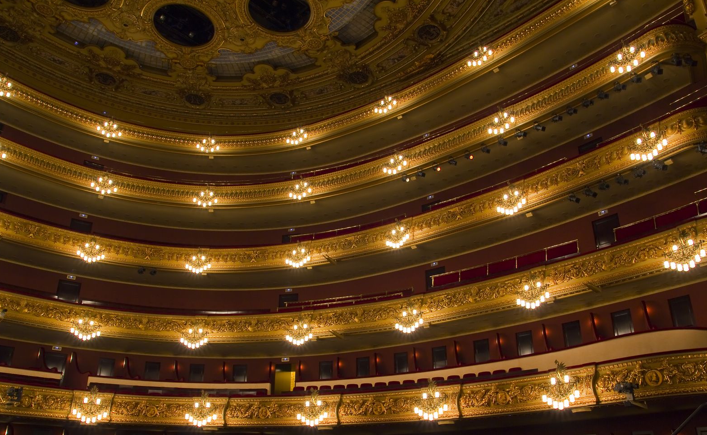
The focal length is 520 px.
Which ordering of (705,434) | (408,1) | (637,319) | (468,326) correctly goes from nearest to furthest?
(705,434), (637,319), (468,326), (408,1)

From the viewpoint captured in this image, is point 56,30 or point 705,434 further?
point 56,30

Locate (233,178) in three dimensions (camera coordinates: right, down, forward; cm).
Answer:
(-538, -176, 2343)

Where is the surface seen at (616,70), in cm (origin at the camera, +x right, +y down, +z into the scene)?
(678, -379, 1350)

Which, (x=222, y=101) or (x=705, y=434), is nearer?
(x=705, y=434)

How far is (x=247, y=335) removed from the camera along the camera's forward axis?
17822mm

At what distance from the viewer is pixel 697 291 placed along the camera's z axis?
11.8 m

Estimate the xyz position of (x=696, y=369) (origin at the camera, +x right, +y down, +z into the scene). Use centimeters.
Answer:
(619, 274, 945)

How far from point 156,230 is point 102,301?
143 inches

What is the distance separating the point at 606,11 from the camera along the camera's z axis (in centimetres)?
1498

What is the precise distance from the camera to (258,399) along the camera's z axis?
50.4 ft

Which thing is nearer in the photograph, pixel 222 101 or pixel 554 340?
pixel 554 340

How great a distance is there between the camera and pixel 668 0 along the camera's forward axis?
1420 centimetres

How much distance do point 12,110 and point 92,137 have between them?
284 centimetres

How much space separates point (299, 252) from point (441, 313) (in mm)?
5863

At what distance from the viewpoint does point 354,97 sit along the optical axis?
74.8 feet

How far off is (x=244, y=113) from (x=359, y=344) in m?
12.5

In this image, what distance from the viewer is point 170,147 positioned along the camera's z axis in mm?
22163

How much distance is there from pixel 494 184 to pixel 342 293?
22.1 ft

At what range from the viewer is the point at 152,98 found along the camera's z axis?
23.6m

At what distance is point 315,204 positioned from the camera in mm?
20329

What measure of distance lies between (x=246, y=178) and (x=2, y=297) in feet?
34.1

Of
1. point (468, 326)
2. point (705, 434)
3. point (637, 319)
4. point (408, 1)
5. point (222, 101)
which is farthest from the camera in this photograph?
point (222, 101)
